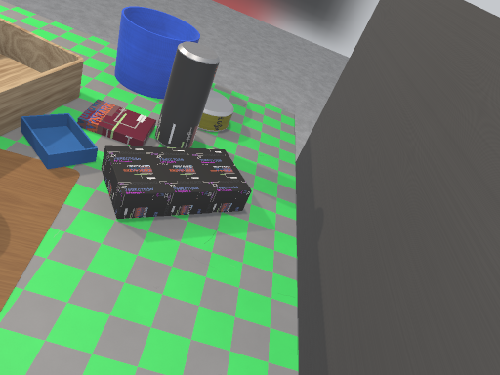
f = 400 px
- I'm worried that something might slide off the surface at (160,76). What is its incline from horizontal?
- 87 deg
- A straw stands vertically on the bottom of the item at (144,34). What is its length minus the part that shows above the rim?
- 3.8 inches
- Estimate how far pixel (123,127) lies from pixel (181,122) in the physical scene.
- 3.0 inches
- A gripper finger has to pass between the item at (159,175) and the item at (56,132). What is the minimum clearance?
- 0.6 inches
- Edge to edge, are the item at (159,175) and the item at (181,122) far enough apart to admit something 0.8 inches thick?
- yes
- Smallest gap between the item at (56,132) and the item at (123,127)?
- 0.4 inches
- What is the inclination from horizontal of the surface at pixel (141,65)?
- 87 deg
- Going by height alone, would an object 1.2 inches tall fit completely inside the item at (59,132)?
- no
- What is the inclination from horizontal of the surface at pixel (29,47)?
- 90 deg
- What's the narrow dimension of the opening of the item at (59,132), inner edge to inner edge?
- 2.0 inches
